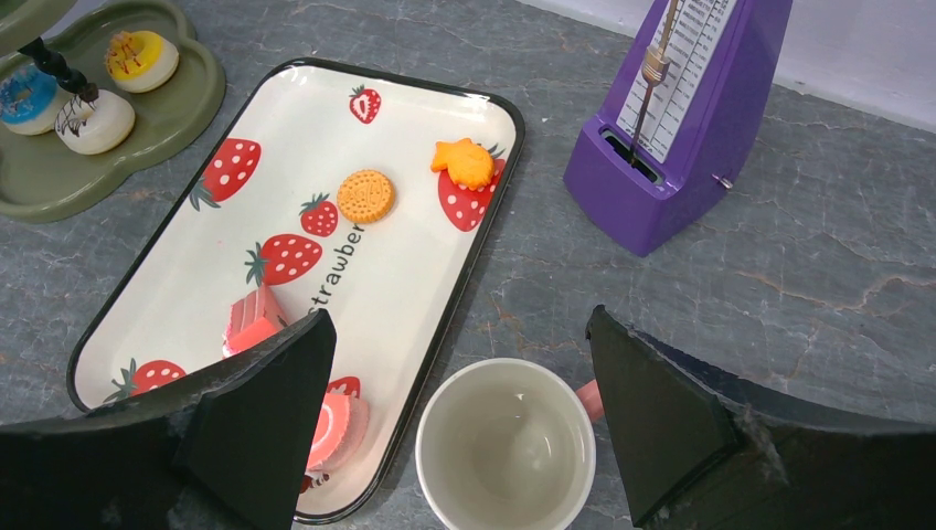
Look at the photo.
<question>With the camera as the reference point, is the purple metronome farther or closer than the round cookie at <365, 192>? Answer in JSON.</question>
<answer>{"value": "closer"}</answer>
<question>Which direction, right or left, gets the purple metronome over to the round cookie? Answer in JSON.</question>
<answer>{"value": "left"}</answer>
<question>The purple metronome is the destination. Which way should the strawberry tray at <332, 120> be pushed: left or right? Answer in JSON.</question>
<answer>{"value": "right"}</answer>
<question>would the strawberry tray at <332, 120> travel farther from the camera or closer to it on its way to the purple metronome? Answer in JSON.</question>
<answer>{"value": "closer"}</answer>
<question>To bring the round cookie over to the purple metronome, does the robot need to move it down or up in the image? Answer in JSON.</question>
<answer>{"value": "up"}</answer>
